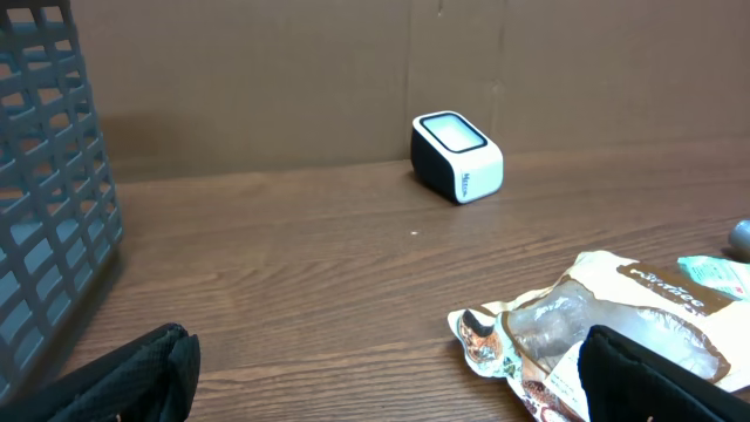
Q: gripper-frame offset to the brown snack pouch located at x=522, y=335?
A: right by 106 millimetres / down by 130 millimetres / forward by 138 millimetres
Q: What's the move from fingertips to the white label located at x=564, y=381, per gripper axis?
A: right by 120 millimetres / down by 131 millimetres / forward by 99 millimetres
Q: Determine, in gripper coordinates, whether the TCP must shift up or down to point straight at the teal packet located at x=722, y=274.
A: down
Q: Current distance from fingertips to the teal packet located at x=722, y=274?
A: approximately 380 millimetres
